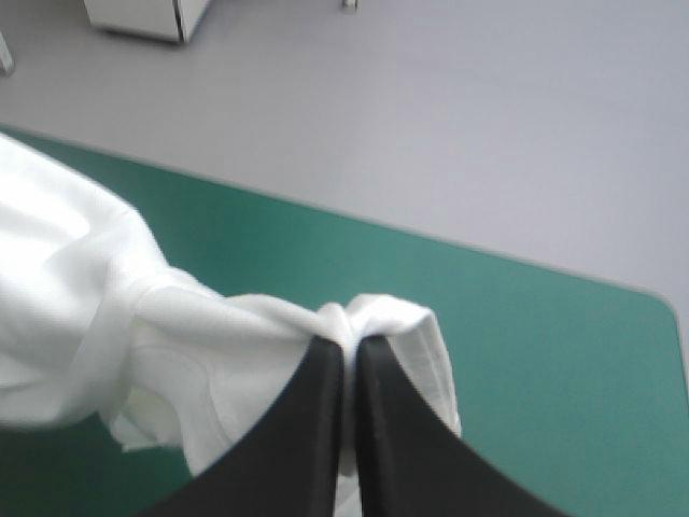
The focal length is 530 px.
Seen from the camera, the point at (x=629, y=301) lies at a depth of 68 cm.
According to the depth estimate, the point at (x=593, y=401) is 59 cm from the camera.
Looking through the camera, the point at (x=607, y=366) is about 61 cm away.
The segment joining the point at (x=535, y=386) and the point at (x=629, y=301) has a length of 19 cm.
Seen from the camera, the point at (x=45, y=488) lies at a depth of 50 cm.
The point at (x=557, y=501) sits 52 cm from the camera.
